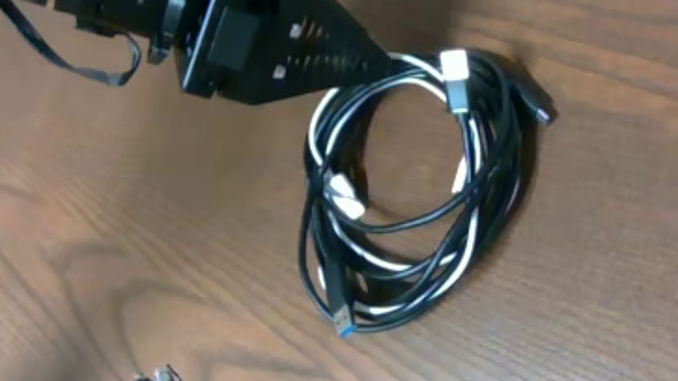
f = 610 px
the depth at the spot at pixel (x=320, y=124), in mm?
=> 360 mm.
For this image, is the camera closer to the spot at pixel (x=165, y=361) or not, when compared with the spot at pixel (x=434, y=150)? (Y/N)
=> N.
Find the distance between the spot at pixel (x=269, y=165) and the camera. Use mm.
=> 417 mm.
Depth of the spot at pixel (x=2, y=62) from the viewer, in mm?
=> 720 mm.
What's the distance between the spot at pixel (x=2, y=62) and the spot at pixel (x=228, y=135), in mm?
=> 406 mm.
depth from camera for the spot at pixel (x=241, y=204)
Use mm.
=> 423 mm.
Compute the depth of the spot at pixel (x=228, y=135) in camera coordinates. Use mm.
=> 452 mm.
